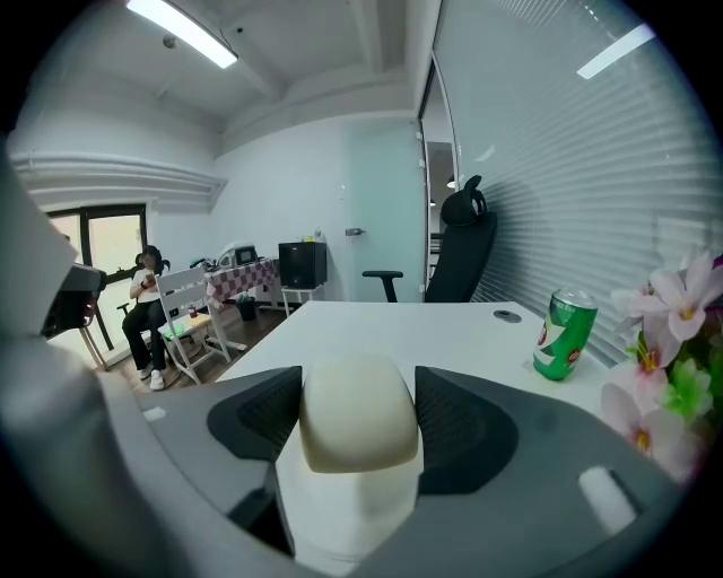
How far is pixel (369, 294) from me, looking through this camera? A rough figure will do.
208 cm
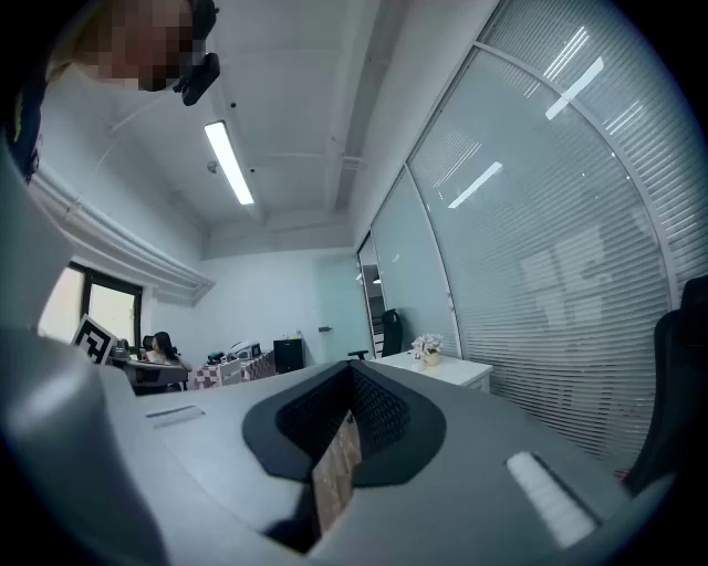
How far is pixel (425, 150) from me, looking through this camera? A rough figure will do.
107 cm
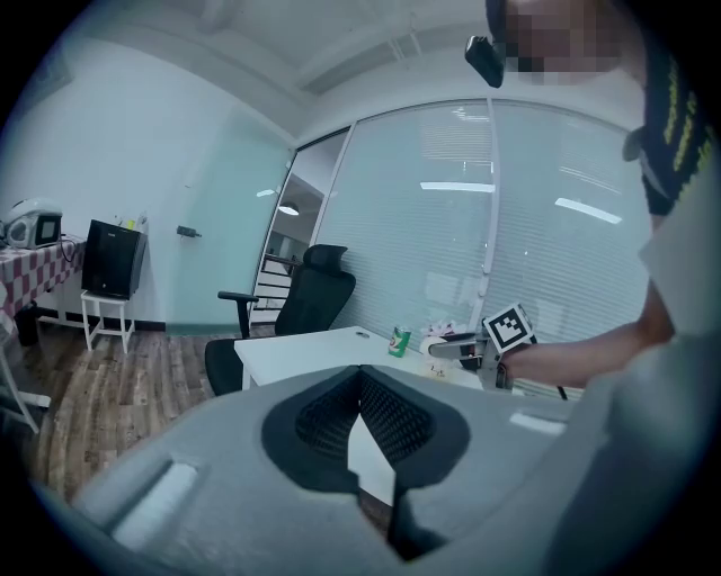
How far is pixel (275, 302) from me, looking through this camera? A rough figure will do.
235 cm
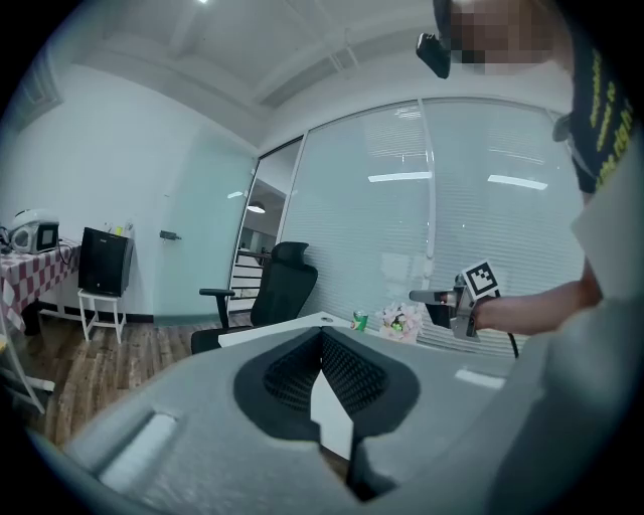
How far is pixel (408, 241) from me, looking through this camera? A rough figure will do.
74 cm
